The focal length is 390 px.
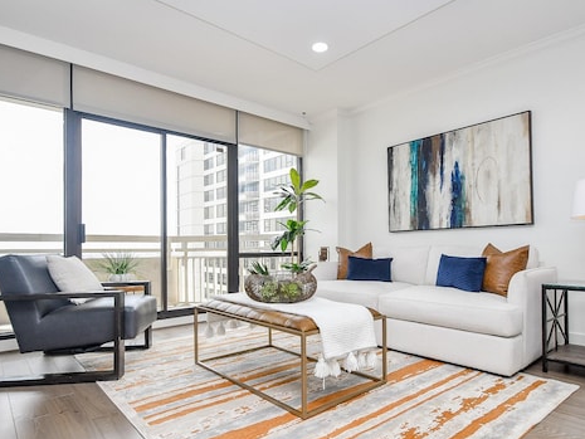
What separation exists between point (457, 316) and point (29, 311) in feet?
9.09

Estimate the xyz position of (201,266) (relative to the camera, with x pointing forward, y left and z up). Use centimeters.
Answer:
(481, 110, -58)

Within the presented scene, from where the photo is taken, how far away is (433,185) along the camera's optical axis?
409 centimetres

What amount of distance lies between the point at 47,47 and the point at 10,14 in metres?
0.36

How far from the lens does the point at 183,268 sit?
15.4 feet

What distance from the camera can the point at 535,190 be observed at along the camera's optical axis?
3.33 meters

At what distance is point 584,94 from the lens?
308cm

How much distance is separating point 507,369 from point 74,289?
2926mm

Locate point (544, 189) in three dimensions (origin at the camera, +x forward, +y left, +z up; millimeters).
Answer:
(3277, -2217, 264)

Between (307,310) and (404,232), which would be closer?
(307,310)

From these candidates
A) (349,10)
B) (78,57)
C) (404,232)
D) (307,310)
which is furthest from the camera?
(404,232)

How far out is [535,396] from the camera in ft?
6.73

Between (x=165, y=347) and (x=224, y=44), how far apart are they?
2657mm

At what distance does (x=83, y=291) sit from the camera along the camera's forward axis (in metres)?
2.79

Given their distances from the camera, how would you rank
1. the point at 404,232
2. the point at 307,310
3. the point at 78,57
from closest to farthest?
1. the point at 307,310
2. the point at 78,57
3. the point at 404,232

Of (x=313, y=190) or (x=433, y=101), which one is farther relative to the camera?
(x=313, y=190)

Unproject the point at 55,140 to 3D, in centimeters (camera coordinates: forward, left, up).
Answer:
(374, 216, 72)

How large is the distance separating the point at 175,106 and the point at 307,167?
1.95m

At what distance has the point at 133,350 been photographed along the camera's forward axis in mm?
3210

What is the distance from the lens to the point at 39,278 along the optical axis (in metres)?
2.71

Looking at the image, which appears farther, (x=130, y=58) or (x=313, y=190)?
(x=313, y=190)

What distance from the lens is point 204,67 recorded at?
393 centimetres

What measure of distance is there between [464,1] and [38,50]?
3.42 m
